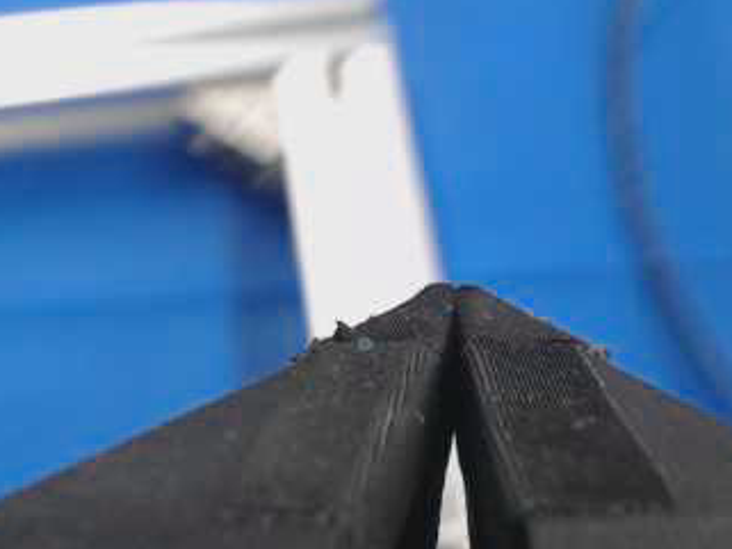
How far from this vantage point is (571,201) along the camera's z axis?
41.6 cm

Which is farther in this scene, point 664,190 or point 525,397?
point 664,190

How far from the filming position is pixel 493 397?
109mm

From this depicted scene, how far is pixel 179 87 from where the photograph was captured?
417 millimetres

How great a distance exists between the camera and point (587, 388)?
0.361 feet

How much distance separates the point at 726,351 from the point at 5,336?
0.630ft

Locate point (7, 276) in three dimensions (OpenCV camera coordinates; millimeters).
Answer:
(-99, 1, 405)

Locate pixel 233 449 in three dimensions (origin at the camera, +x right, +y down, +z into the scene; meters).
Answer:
(-0.008, 0.011, 0.092)

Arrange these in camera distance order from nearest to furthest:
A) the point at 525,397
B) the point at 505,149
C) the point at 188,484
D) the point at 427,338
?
the point at 188,484, the point at 525,397, the point at 427,338, the point at 505,149

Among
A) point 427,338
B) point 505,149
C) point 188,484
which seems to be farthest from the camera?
point 505,149

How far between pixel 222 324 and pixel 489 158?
0.313ft

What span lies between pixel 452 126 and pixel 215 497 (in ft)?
1.181

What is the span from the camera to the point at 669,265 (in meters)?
0.400

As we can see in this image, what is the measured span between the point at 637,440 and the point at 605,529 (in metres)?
0.021

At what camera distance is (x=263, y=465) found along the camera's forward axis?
88 millimetres

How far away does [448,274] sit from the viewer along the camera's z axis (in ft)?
1.312

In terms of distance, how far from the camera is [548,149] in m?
0.428

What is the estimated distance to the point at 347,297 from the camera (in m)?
0.367

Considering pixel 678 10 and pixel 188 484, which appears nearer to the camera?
pixel 188 484

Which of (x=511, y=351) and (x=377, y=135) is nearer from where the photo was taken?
(x=511, y=351)

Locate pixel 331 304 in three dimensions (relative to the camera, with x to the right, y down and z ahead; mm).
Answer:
(-9, 7, 365)

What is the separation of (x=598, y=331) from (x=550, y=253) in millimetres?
29
